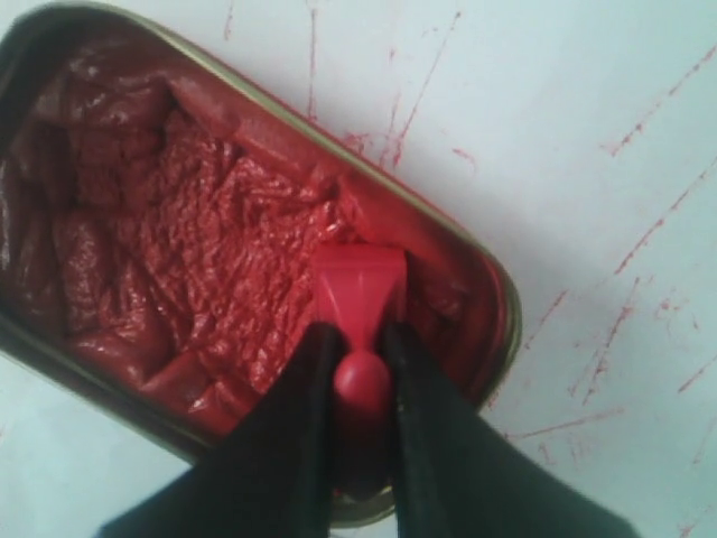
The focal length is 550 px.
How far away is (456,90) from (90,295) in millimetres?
86

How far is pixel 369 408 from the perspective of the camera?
0.323ft

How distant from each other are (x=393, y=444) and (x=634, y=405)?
70 mm

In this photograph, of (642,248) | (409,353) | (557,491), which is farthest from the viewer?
(642,248)

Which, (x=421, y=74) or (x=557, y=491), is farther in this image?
(x=421, y=74)

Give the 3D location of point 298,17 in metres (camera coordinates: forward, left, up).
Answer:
(0.114, 0.012, 0.047)

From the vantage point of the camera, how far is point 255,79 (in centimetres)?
11.7

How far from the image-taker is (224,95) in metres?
0.108

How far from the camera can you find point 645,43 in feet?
0.371

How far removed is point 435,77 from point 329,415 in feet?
0.231

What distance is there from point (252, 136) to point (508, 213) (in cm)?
5.7

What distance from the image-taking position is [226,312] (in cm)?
11.5

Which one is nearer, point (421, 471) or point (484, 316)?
point (421, 471)

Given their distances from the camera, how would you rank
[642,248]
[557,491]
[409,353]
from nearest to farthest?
[557,491] → [409,353] → [642,248]

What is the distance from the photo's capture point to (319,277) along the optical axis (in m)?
0.110

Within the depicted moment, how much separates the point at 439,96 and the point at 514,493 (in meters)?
0.080

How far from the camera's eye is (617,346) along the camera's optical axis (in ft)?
0.428

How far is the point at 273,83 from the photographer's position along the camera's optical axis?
0.385 feet

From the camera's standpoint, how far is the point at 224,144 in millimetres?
110

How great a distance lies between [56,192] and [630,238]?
0.121 metres

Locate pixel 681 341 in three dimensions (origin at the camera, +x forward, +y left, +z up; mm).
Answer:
(130, -76, -22)

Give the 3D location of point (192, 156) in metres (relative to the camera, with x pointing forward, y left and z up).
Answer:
(0.111, 0.033, 0.018)

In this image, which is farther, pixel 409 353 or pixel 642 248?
pixel 642 248
